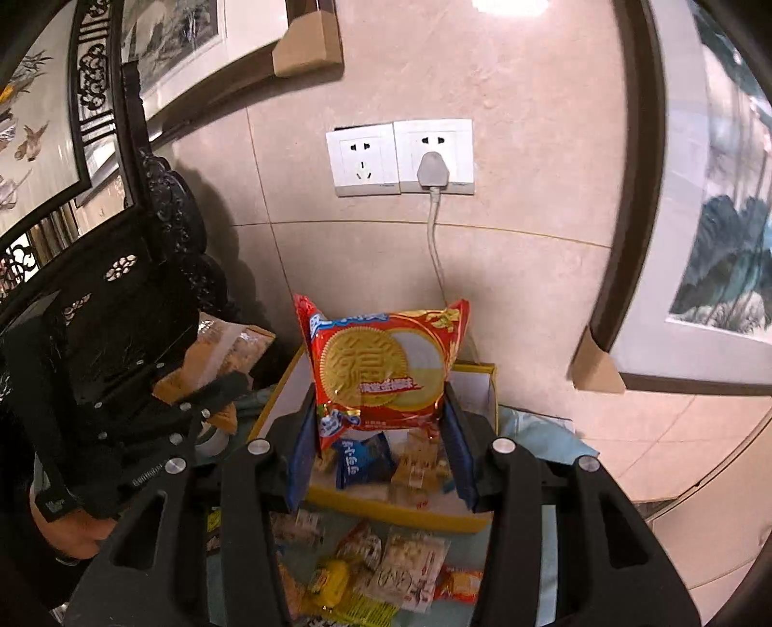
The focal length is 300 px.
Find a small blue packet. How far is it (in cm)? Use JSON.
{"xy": [362, 460], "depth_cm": 38.5}
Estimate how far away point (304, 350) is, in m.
0.495
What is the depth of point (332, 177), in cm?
34.2
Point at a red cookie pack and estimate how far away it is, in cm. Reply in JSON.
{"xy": [381, 366], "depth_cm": 9.8}
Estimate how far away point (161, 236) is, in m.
0.403
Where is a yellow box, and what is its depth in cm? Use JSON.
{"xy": [400, 513], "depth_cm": 27.8}
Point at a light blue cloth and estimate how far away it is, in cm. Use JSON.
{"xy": [530, 424], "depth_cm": 42.7}
